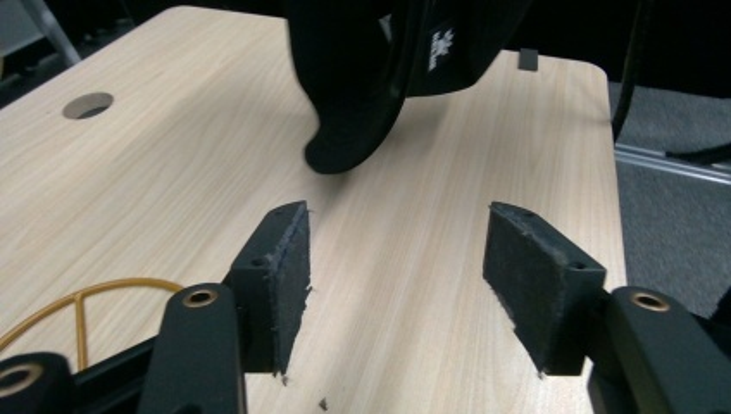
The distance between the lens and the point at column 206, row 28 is twenty inches.
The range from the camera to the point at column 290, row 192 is twelve inches.
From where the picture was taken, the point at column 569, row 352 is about three inches away.
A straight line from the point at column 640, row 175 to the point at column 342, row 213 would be fifty-three inches long.
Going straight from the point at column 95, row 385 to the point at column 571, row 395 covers nine inches.
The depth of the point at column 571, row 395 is eight inches.
